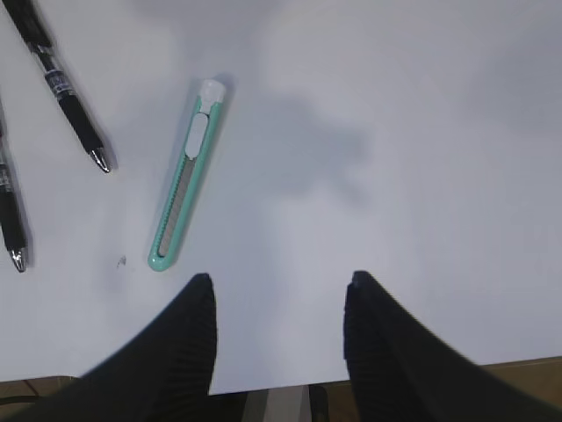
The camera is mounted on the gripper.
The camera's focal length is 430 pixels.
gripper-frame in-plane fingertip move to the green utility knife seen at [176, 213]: Left 2.5 inches, down 2.1 inches.
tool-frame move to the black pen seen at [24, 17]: Left 6.3 inches, up 2.4 inches, forward 8.1 inches.
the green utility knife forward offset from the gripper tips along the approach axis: 5.9 inches.
